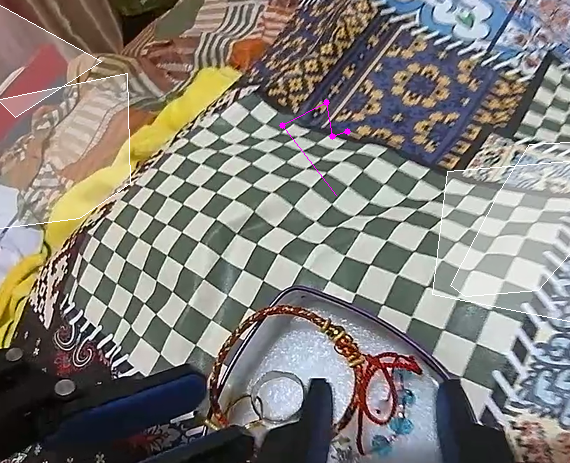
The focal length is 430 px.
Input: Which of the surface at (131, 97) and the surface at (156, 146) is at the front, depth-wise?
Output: surface at (156, 146)
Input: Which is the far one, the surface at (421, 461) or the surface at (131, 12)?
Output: surface at (131, 12)
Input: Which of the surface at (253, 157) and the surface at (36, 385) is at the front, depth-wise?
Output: surface at (36, 385)
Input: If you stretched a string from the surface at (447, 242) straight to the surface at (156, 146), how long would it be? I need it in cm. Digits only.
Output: 29.7
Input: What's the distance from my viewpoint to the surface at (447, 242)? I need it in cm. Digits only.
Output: 19.1
